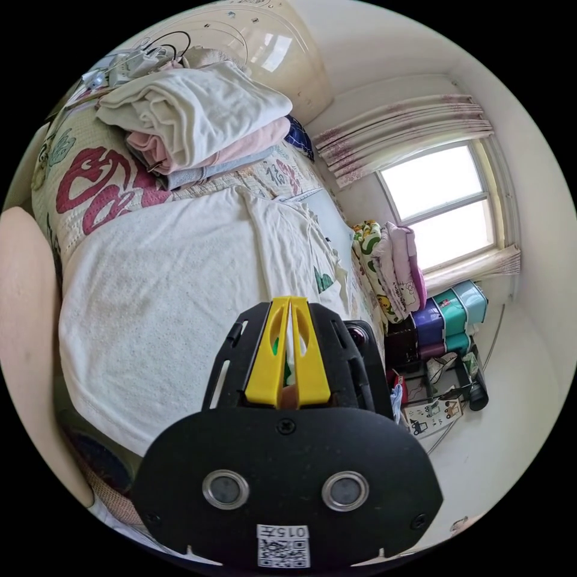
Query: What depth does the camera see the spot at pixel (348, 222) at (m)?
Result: ~2.00 meters
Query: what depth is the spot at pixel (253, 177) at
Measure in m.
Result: ~0.47 meters
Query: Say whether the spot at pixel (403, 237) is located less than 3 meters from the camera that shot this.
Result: yes
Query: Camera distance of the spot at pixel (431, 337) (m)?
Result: ~1.68 meters
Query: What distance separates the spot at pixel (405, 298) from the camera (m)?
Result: ~1.45 meters
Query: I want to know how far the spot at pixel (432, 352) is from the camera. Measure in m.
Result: ~1.69 meters
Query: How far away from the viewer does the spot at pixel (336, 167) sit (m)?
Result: ~1.58 meters
